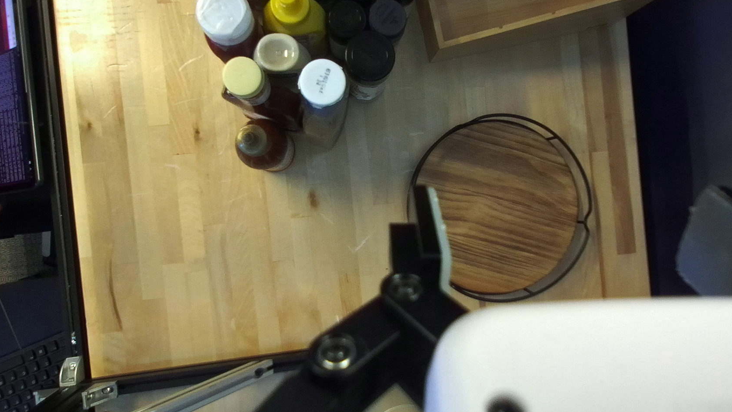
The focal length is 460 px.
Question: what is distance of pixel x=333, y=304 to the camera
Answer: about 62.2 cm

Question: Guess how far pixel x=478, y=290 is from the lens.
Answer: about 60.4 cm

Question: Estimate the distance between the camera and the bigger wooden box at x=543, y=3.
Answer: about 61.8 cm

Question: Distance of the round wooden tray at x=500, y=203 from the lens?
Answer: about 60.3 cm

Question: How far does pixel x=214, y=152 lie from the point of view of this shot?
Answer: about 60.8 cm

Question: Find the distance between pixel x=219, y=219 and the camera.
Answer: about 61.0 cm

